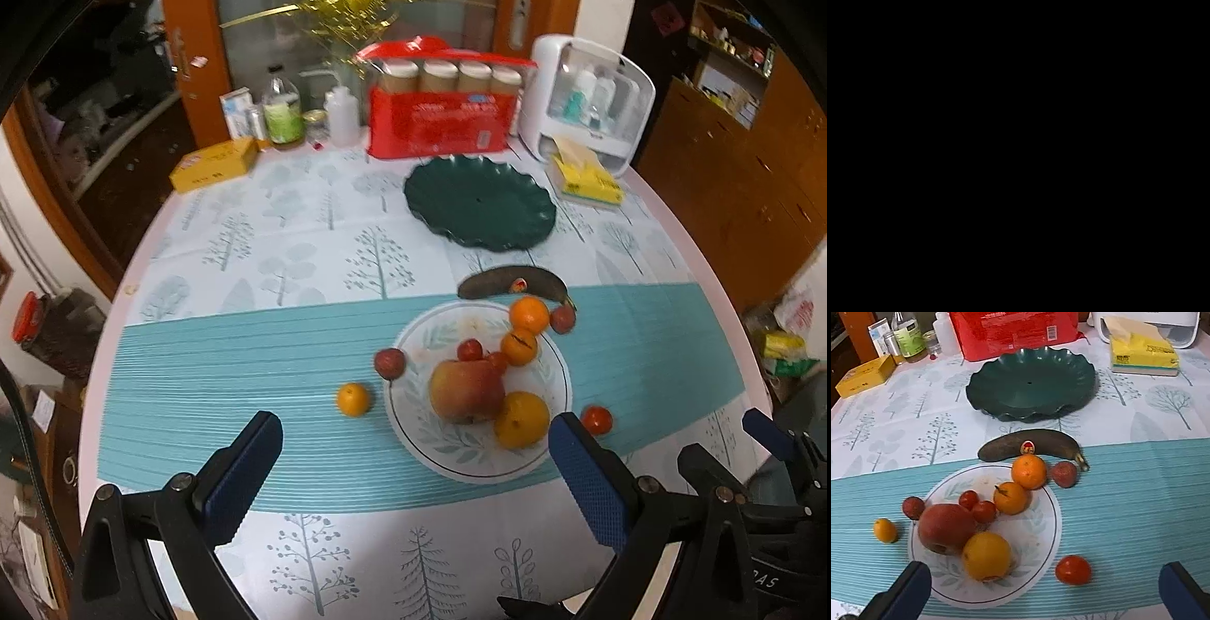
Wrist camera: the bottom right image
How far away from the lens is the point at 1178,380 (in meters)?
0.457

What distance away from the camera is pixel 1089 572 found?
0.250 metres

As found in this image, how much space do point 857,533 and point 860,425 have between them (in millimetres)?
313

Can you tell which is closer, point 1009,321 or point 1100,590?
point 1100,590

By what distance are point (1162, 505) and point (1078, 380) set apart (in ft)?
0.926

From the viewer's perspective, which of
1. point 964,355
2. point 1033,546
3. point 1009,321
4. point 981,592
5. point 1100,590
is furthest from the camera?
point 964,355

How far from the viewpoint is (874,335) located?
698 millimetres

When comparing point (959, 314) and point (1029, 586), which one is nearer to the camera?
point (1029, 586)

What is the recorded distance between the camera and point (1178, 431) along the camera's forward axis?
0.373 metres

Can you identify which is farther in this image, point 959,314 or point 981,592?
point 959,314

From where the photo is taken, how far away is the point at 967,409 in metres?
0.498

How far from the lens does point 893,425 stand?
0.519 meters

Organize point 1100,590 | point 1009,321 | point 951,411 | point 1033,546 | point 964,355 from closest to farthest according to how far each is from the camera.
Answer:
1. point 1100,590
2. point 1033,546
3. point 951,411
4. point 1009,321
5. point 964,355

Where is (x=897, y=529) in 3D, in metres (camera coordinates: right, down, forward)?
(-0.177, 0.087, 0.351)

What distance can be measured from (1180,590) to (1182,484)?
10.85 inches

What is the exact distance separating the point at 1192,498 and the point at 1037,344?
0.489 metres

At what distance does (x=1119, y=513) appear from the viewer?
12.04 inches

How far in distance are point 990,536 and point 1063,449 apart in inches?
6.26

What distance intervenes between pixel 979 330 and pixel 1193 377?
1.543 ft

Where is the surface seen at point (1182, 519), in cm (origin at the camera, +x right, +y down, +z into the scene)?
(19.5, 6.3, 28.1)

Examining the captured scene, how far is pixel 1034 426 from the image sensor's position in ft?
1.414

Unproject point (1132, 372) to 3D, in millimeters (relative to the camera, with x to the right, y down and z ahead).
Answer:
(218, -190, 484)

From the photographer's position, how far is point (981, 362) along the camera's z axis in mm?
622
